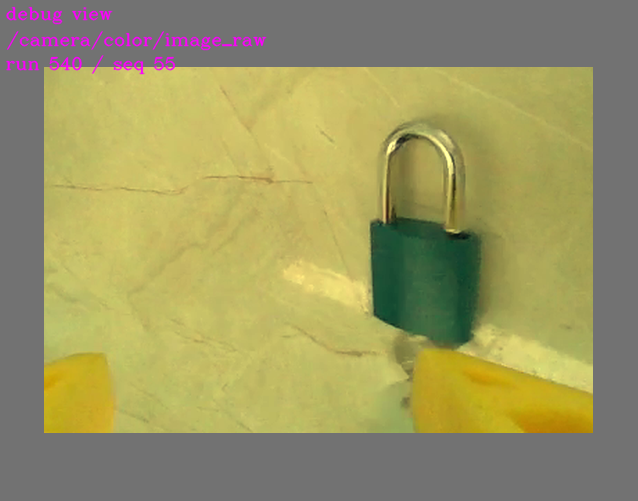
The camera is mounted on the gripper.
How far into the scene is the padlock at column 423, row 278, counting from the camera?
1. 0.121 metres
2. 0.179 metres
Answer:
1
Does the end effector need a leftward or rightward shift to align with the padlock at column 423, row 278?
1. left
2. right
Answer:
2
